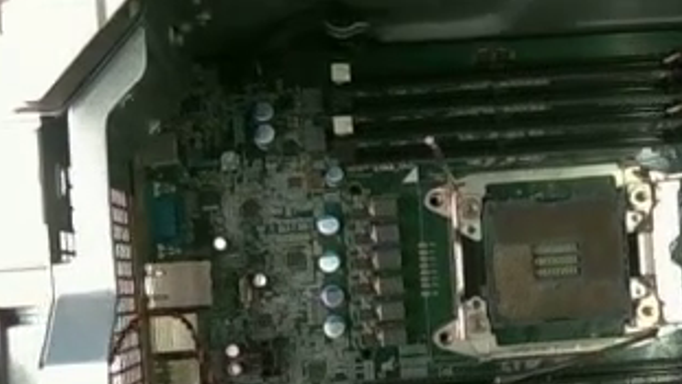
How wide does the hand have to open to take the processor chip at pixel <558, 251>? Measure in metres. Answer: 0.057
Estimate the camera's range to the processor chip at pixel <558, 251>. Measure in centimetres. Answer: 35.0
